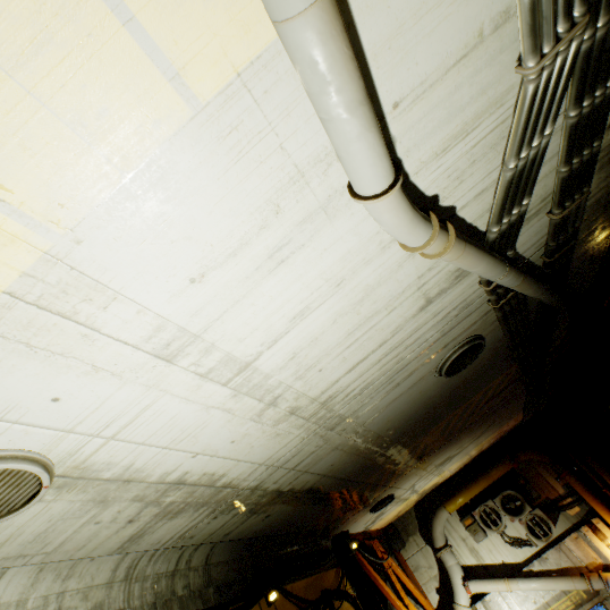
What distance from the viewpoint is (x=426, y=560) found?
13467 mm

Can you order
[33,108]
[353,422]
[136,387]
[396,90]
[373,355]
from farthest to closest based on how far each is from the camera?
[353,422] → [373,355] → [136,387] → [396,90] → [33,108]

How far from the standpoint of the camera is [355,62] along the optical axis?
4.97 ft

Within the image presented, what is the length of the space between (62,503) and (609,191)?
6.39m

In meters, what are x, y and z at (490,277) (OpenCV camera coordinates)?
(1.80, -0.28, 3.61)

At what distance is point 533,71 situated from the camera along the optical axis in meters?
2.22

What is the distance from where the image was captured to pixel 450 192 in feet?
9.30

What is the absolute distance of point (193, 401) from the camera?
2.96m

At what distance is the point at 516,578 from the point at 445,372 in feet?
35.5

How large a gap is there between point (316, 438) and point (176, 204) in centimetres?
387

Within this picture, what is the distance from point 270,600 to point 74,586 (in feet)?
12.0

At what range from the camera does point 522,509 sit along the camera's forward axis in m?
12.6

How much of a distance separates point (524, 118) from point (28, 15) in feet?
9.07

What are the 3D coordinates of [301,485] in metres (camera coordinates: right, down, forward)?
(-0.07, 2.84, 5.83)

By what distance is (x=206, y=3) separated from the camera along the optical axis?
1.33 meters

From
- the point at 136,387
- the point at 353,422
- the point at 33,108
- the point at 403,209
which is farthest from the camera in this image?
the point at 353,422

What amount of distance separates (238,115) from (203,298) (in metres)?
1.11

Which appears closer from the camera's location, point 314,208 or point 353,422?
point 314,208

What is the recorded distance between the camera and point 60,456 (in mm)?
2585

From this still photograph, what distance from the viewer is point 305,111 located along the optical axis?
5.93ft

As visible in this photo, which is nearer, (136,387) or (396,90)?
(396,90)

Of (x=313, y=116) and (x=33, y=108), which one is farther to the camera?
(x=313, y=116)

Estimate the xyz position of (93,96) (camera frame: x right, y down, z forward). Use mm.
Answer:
(-817, -804, 1336)
